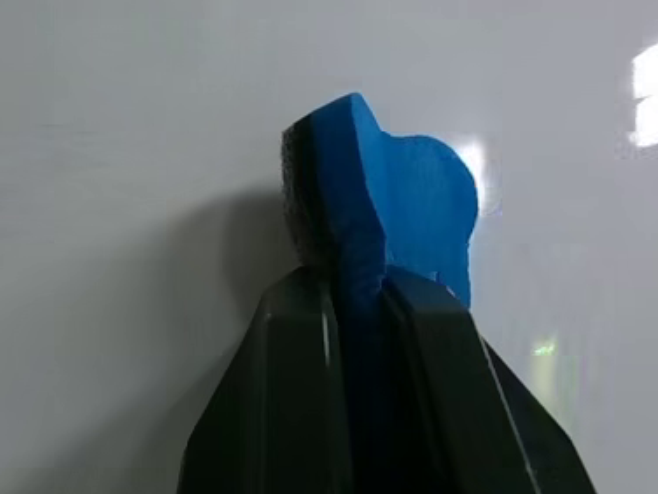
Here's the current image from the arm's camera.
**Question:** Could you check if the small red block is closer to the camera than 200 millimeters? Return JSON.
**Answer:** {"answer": null}

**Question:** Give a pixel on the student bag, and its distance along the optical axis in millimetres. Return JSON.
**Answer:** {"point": null, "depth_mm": null}

